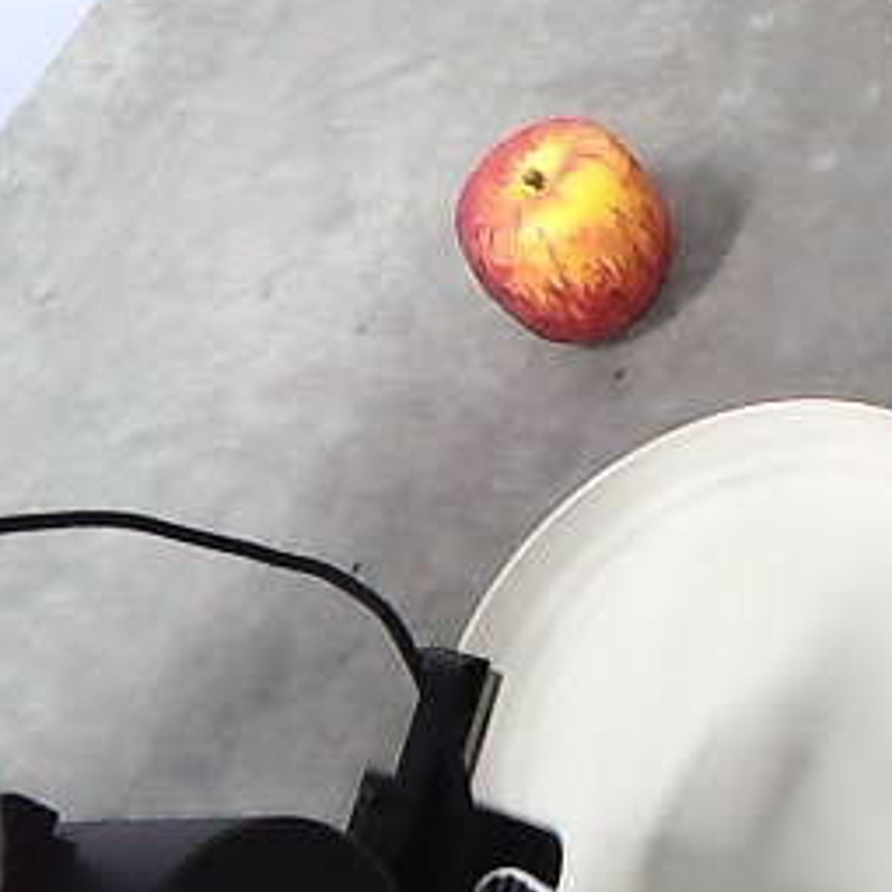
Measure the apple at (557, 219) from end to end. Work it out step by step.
True size ~ 7.8 cm
Edges: (490, 153), (646, 308)
Size in pixels = sqrt((646 - 490)**2 + (308 - 153)**2) = 220 px
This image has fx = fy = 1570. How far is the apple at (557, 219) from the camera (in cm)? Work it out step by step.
Depth = focal length * true size / size in pixels = 1570 * 7.8 / 220 = 55.7 cm
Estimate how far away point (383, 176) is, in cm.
70.1
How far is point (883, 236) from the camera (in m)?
0.528
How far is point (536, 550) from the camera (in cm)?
51.0
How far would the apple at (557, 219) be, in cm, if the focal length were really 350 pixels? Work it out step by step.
Depth = focal length * true size / size in pixels = 350 * 7.8 / 220 = 12.4 cm
